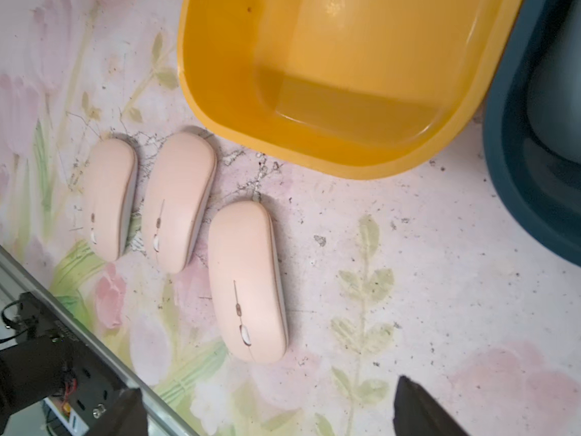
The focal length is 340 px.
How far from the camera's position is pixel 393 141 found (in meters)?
0.206

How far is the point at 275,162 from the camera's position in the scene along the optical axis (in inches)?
9.75

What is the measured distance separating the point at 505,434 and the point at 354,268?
0.115 metres

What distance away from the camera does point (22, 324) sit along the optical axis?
40.8cm

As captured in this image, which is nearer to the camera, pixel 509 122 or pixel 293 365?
pixel 509 122

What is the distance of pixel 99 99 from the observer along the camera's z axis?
332 mm

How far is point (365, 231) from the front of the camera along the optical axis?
0.223 meters

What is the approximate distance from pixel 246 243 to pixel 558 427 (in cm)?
19.6

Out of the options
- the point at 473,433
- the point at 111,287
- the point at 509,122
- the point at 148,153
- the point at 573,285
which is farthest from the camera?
the point at 111,287

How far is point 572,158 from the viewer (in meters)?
0.165

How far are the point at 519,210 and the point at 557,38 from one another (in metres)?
0.076

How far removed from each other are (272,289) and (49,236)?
12.71 inches

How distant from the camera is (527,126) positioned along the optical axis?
0.567ft

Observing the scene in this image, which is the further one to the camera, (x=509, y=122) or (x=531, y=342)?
(x=531, y=342)

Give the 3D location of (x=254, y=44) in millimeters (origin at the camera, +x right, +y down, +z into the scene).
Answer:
(-26, -112, 233)

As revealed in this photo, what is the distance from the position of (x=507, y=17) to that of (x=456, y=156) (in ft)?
0.269

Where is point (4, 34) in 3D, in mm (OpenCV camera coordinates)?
(-366, -219, 405)

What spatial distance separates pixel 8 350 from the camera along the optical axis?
34.5 cm

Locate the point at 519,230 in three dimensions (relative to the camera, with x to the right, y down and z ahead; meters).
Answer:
(0.118, 0.006, 0.187)

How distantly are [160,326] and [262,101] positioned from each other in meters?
0.216

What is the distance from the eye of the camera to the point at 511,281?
7.52 inches

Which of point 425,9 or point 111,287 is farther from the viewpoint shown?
point 111,287

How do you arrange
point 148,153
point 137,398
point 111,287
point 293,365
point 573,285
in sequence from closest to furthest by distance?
point 137,398, point 573,285, point 293,365, point 148,153, point 111,287
